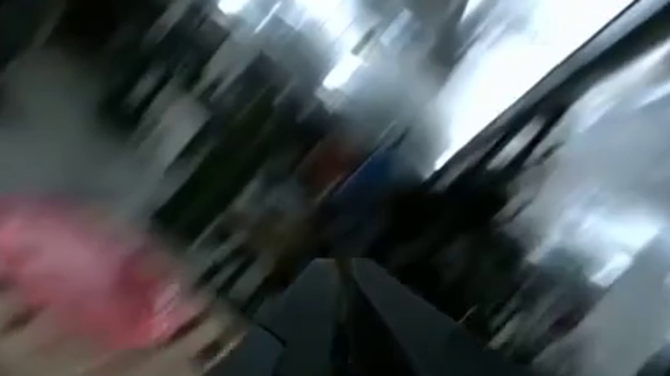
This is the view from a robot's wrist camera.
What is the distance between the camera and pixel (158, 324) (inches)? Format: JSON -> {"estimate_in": 14.6}
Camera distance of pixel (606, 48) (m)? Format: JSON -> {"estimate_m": 2.497}
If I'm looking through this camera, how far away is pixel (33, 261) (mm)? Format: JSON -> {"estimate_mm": 323}
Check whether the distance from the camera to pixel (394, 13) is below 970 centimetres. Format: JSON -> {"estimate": true}
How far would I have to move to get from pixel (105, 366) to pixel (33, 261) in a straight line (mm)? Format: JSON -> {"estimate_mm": 88}
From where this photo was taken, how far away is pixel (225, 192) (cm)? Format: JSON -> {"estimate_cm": 68.8}
